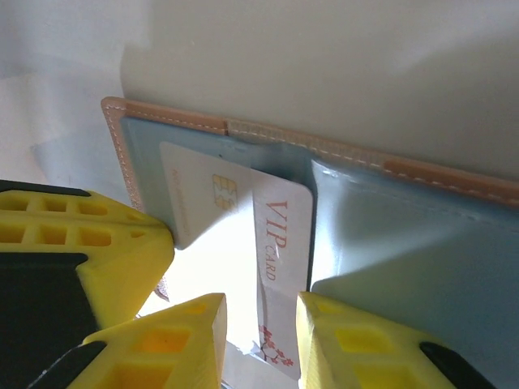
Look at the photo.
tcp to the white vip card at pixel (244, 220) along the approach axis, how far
14 mm.
